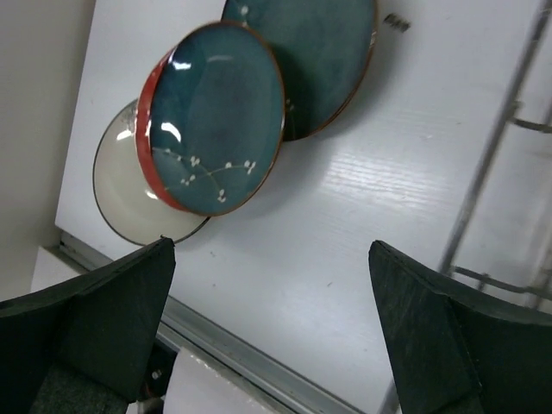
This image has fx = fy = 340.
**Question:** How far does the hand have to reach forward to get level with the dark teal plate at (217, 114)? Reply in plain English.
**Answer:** The axial distance from the jaws to the dark teal plate at (217, 114) is 0.258 m.

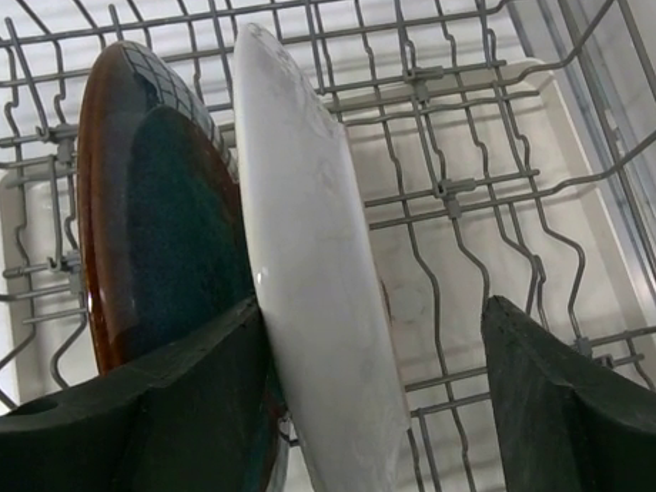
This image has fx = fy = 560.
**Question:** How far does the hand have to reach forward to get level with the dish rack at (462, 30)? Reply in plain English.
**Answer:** The axial distance from the jaws to the dish rack at (462, 30) is 0.293 m.

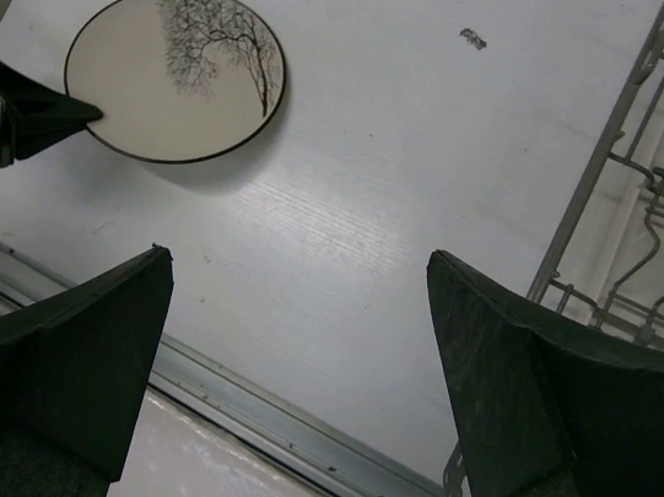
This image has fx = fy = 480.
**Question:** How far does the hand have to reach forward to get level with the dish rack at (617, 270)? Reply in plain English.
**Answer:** The axial distance from the jaws to the dish rack at (617, 270) is 0.110 m.

